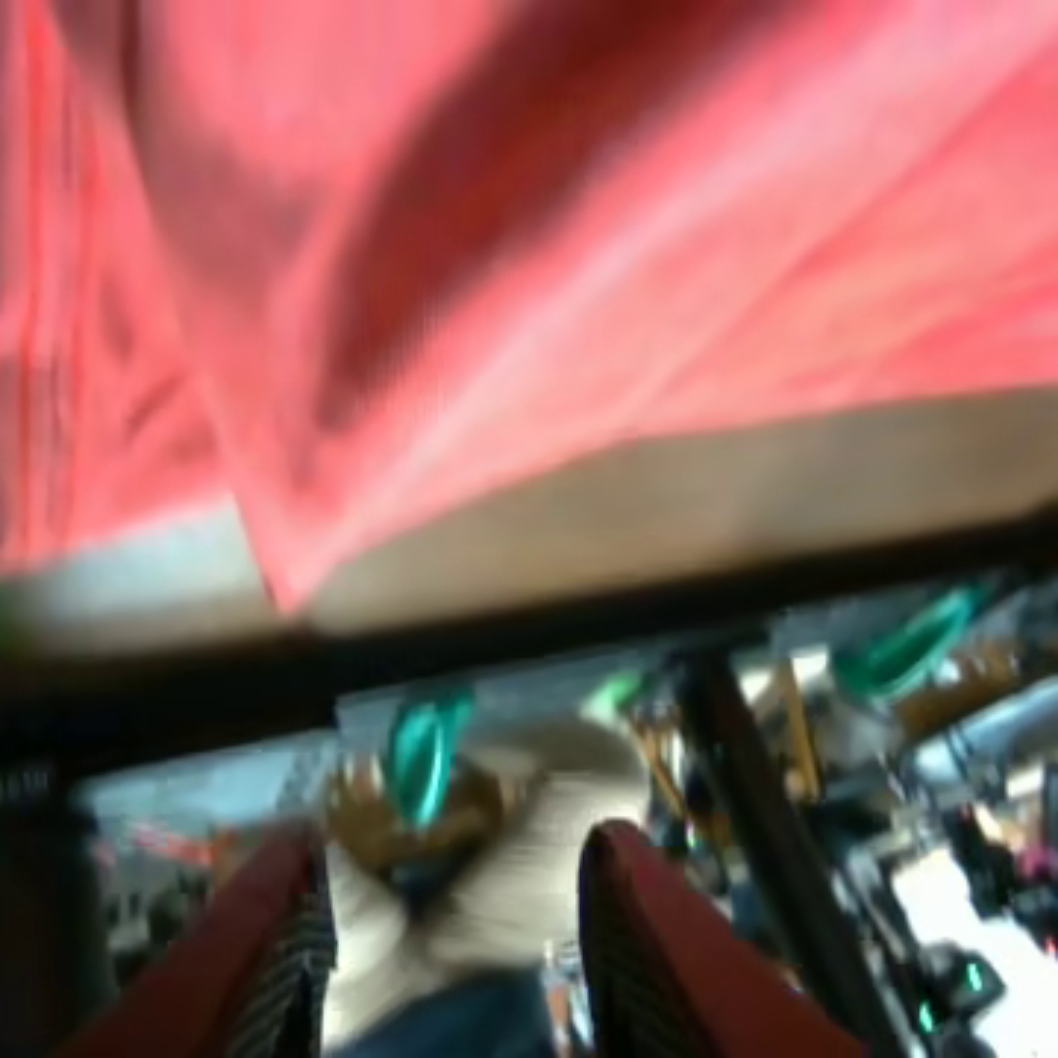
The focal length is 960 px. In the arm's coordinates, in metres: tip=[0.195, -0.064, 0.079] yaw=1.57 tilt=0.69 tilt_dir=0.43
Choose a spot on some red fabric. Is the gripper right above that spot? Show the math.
Red fabric: at (310, 254)
Where the gripper would land: (247, 229)
Offset right in the picture ≈ 0.006 m
Offset up in the picture ≈ 0.013 m (as if seen from straight overhead; perspective puts the point's pixel below the landing spot)
Picture right, in the arm's axes = (cos(yaw), sin(yaw)) = (cos(1.57), sin(1.57)) = (0.001, 1.000)
Picture up, in the arm's axes = (-sin(yaw), cos(yaw)) = (-1.000, 0.001)
Move = offset right × picture right + offset up × picture up = 0.006 × (0.001, 1.000) + 0.013 × (-1.000, 0.001) = (-0.013, 0.006) m
Goal = tip + move = (0.195, -0.064) + (-0.013, 0.006) = (0.182, -0.058) m
Length of the move = √((-0.013)² + 0.006²) = 0.014 m
Lined up (within 0.02 m)? 0.014 < 0.02, so yes
